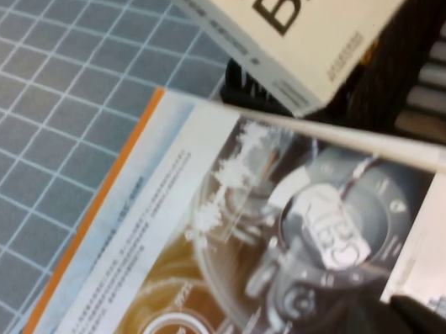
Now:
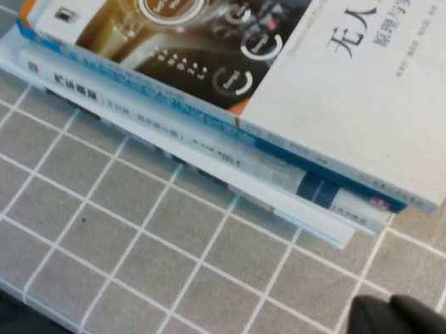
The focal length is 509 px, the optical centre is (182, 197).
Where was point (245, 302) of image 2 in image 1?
out of view
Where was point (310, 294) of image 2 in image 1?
out of view
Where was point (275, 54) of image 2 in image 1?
out of view
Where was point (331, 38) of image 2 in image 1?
out of view
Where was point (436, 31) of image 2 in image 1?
out of view
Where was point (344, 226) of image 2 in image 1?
out of view
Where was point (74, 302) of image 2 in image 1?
out of view
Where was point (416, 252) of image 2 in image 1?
out of view
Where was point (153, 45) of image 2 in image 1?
out of view
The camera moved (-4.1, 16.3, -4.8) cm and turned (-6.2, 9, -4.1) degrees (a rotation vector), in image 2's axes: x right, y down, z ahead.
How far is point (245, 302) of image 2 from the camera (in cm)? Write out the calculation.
Match in image 1: out of view, so can't triangulate
Estimated depth: about 34.2 cm
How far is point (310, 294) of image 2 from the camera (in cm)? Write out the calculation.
Match in image 1: out of view, so can't triangulate
Estimated depth: about 34.0 cm
